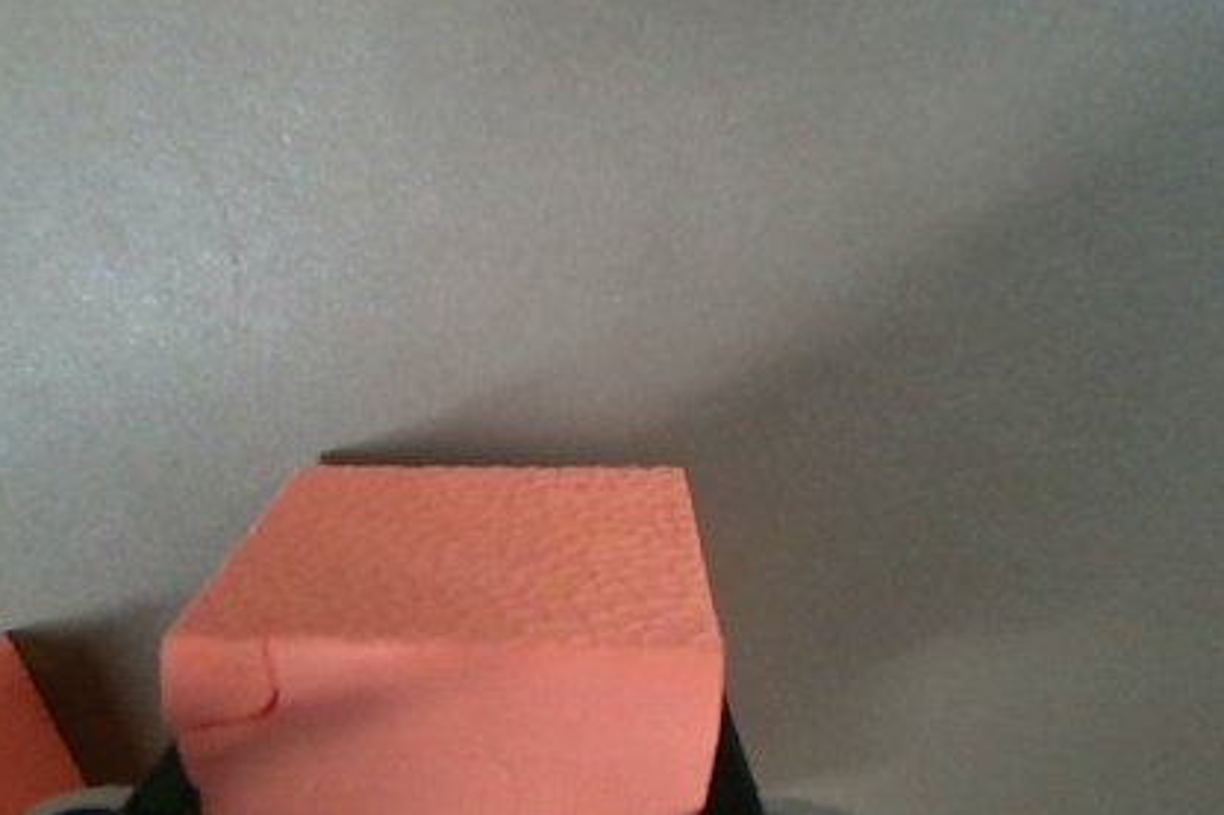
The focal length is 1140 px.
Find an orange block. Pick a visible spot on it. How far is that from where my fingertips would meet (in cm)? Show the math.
Where the fingertips would meet: pixel (467, 770), depth ≈ 16.4 cm
Orange block: pixel (442, 687), depth ≈ 12.2 cm
Ahead = object depth - fingertip depth = 12.2 - 16.4 = -4.2 cm
Right of the fingertips ≈ 0.0 cm
Down from the fingertips ≈ -2.5 cm
Distance = √(ahead² + right² + down²) = √((-4.2)² + 0.0² + (-2.5)²) = 4.9 cm
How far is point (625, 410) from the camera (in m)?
0.175
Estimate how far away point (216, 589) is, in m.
0.135
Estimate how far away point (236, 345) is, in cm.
17.7
